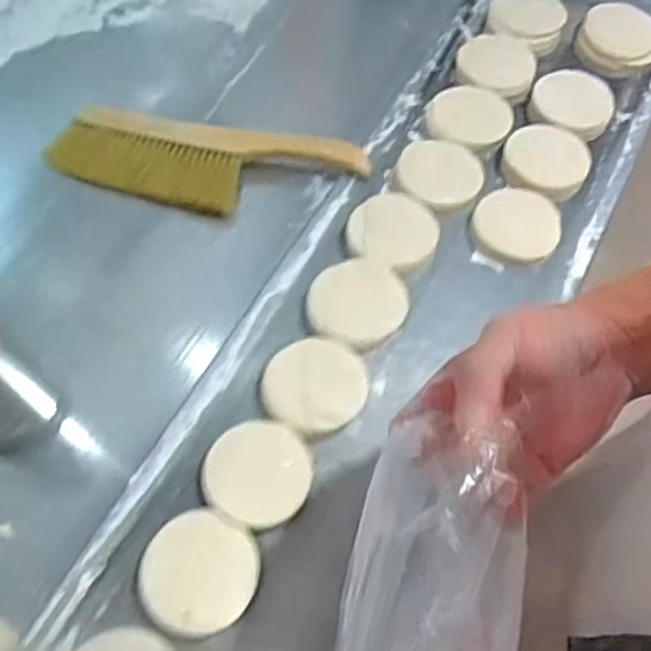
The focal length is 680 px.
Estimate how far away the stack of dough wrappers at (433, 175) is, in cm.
69.2
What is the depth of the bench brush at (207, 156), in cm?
72.6
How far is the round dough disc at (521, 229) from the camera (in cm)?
67.3
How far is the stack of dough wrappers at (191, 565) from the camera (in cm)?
51.9
